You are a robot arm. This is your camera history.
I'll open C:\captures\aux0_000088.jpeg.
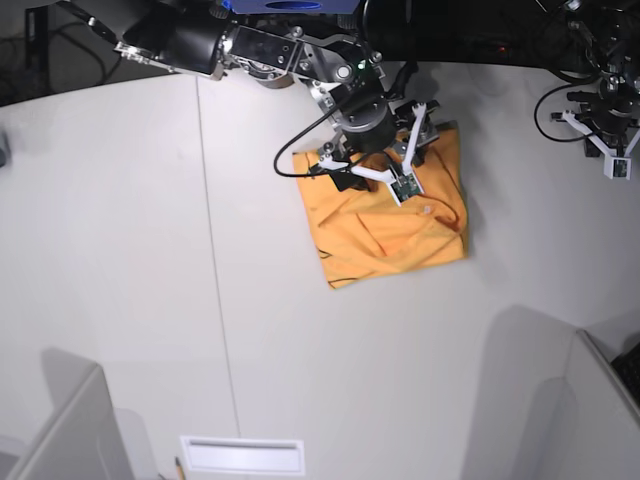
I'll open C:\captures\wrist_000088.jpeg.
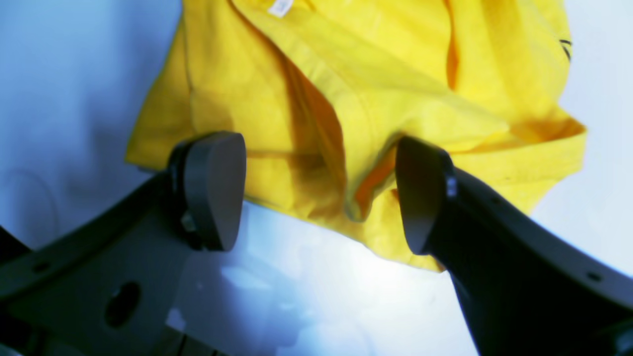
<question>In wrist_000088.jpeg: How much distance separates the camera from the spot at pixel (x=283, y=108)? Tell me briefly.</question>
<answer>The spot at pixel (x=283, y=108) sits about 5.8 inches away.</answer>
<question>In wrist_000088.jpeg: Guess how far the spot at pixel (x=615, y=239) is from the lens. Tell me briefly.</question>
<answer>I'd estimate 7.8 inches.</answer>
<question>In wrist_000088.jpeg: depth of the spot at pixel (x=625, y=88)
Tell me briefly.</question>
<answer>8.0 inches or so.</answer>
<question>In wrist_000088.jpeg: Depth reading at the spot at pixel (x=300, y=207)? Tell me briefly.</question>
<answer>Its depth is about 6.9 inches.</answer>
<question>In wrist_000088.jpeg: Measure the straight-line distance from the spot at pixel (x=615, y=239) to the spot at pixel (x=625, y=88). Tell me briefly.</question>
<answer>Roughly 4.5 inches.</answer>
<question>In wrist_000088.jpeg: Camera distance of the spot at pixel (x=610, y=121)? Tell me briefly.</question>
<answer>Approximately 7.9 inches.</answer>
